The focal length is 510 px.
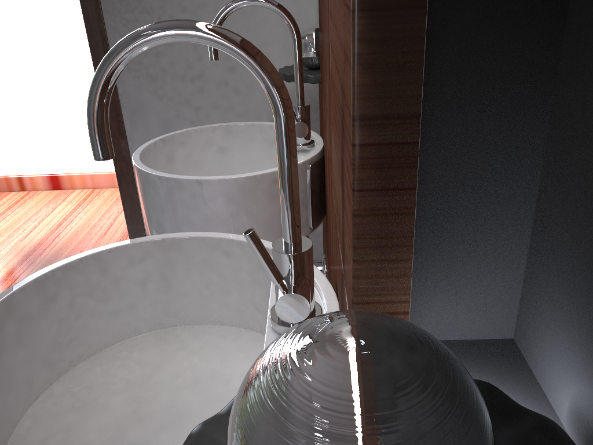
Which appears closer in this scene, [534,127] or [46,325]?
[534,127]

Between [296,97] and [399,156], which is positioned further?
[296,97]

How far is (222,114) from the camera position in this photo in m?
1.57

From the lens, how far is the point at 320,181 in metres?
1.07

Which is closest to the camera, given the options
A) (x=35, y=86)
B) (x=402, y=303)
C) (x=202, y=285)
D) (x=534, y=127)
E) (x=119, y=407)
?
(x=534, y=127)

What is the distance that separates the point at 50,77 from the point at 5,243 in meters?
1.06

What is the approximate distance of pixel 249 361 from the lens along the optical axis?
28.2 inches

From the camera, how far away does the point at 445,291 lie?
0.35 metres

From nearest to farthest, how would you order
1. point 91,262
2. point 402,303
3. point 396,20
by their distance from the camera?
point 396,20 → point 402,303 → point 91,262

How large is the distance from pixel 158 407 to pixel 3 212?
293cm

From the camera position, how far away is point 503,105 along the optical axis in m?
0.30

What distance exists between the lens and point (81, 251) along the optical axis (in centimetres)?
258

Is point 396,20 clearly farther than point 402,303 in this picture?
No

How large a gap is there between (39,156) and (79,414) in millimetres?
3080

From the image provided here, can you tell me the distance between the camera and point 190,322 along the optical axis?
0.80 m

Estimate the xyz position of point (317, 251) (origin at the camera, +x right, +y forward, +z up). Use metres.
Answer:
(0.07, 1.77, -0.10)

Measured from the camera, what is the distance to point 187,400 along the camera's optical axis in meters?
0.66

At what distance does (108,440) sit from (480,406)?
546mm

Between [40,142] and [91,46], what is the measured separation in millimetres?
2056

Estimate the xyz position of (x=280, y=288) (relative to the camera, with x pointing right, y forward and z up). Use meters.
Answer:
(-0.01, 0.48, -0.06)

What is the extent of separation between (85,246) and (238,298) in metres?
2.11

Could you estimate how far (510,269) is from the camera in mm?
345

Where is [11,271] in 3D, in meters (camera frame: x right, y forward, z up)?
(-1.35, 2.43, -0.23)
